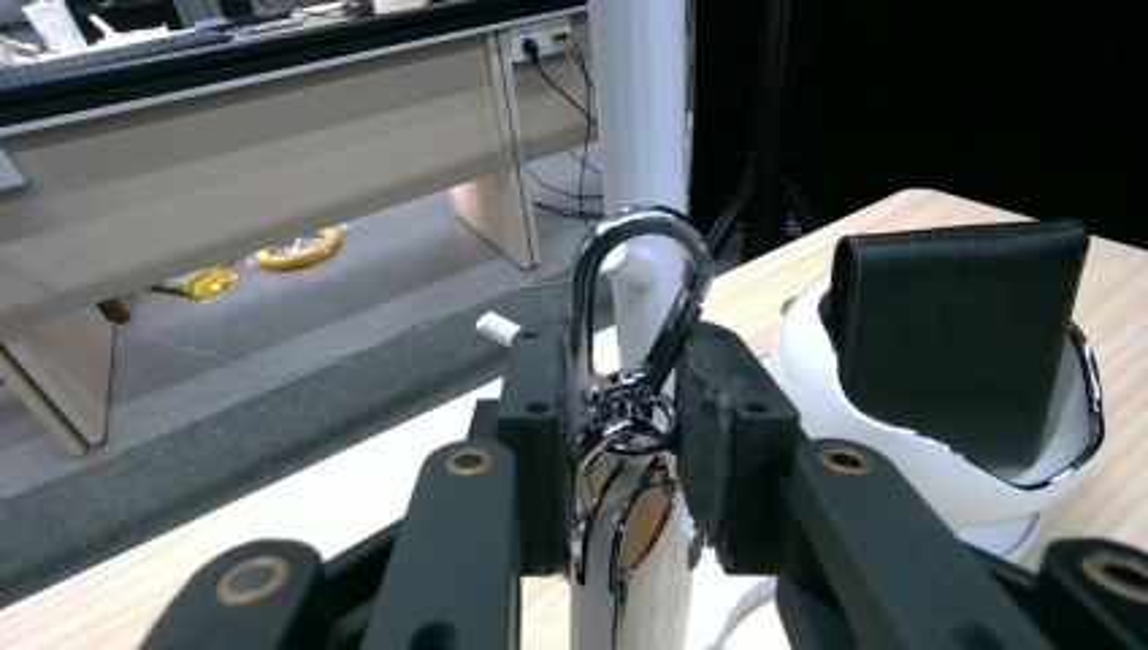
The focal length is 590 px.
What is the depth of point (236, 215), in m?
1.223
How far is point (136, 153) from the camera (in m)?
1.087
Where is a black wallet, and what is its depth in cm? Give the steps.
Location: (946, 304)
Endpoints: (825, 299), (1063, 351)
Apparent size = √((1063 - 825)² + (351 - 299)²) = 244 px
True size ≈ 10.3 cm
Depth = focal length × true size / apparent size = 590 × 10.3 / 244 = 24.9 cm
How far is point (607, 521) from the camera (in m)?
0.092
